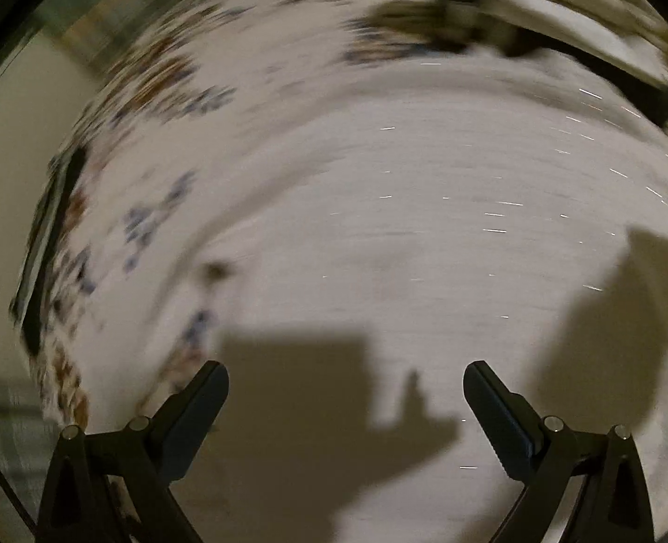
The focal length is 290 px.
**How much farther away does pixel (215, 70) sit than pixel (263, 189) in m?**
0.089

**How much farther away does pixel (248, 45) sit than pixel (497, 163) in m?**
0.139

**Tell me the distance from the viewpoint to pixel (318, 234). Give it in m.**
0.202

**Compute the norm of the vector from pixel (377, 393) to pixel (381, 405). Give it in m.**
0.008

